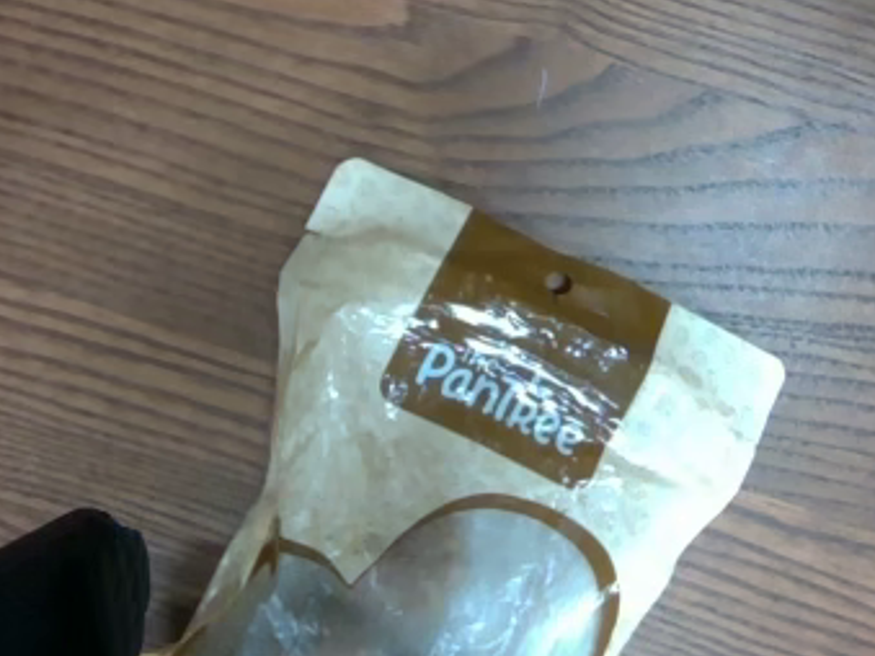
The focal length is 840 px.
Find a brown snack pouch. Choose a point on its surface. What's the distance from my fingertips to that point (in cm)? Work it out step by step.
Where the fingertips would meet: at (521, 560), depth ≈ 9.5 cm
Brown snack pouch: at (522, 411), depth ≈ 25.2 cm
Forward = object depth - fingertip depth = 25.2 - 9.5 = 15.7 cm
Right of the fingertips ≈ -0.1 cm
Down from the fingertips ≈ 1.1 cm
Straight-line distance = √(forward² + right² + down²) = √(15.7² + (-0.1)² + 1.1²) = 15.7 cm
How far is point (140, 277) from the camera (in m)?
0.268
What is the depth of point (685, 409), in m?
0.256
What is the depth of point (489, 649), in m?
0.249
